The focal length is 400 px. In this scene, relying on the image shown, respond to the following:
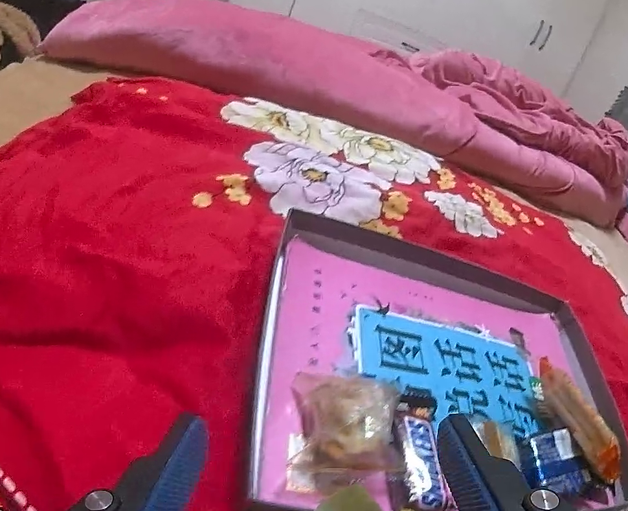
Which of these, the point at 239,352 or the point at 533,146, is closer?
the point at 239,352

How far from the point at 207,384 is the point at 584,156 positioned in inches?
40.61

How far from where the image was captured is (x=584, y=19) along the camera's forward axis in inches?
79.99

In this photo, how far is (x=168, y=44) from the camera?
54.8cm

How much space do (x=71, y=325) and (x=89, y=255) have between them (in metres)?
0.052

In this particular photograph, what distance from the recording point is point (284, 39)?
61.3cm

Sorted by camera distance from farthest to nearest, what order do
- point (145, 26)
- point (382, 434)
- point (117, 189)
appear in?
1. point (145, 26)
2. point (117, 189)
3. point (382, 434)

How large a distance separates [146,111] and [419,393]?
41.3 centimetres

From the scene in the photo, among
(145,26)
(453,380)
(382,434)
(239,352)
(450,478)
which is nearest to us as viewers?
(450,478)

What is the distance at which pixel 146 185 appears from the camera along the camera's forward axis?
12.63 inches

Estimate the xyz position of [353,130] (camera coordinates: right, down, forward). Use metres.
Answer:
(0.057, -0.187, 0.571)

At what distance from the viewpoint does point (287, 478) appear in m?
0.176

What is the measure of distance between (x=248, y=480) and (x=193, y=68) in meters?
0.585

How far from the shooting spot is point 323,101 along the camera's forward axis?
58.9 cm

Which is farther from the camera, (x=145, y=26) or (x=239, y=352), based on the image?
(x=145, y=26)

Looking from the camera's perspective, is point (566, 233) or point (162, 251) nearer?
point (162, 251)

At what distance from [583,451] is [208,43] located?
685 mm

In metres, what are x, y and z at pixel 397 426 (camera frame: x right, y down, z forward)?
(0.047, 0.095, 0.206)

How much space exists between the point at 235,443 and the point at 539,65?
3.068 meters

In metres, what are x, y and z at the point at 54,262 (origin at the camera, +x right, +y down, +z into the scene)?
(-0.171, -0.002, 0.225)

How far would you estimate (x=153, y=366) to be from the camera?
0.209 meters

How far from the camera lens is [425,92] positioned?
2.298ft

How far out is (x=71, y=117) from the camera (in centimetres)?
35.9
